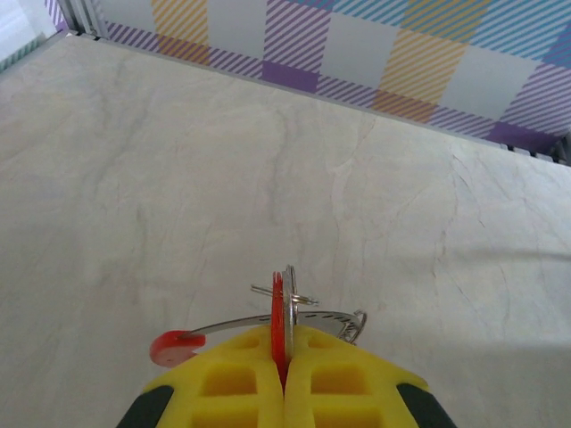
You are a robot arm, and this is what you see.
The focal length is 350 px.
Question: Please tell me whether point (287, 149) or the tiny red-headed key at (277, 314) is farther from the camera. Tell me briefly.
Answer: That would be point (287, 149).

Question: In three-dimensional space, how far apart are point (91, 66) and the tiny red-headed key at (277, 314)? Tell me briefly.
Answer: Best guess: 19.5 inches.

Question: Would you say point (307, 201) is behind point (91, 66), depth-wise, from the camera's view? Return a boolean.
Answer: false

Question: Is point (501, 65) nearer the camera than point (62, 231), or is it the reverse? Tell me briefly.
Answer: That's point (62, 231).

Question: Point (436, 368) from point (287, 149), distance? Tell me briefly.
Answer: 10.1 inches or so.

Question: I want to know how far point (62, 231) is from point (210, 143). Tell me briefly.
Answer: About 6.7 inches apart.

